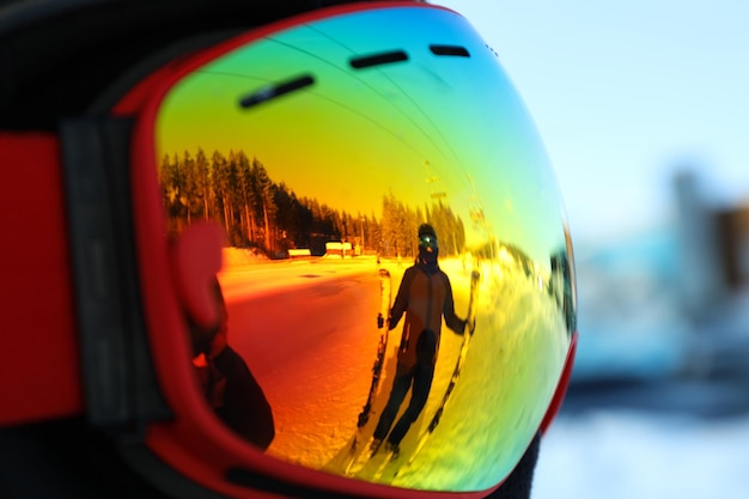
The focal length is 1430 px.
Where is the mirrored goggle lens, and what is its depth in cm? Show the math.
Position in the image: (353, 243)
Edges: (292, 28), (475, 487)
Size in pixels = sqrt((475 - 292)^2 + (487 - 28)^2) = 494 px
Real size ≈ 10.5 cm
Depth = focal length * real size / size in pixels = 1430 * 10.5 / 494 = 30.4 cm
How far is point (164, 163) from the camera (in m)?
0.28
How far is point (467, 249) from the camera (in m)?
0.31
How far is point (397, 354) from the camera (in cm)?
30.2
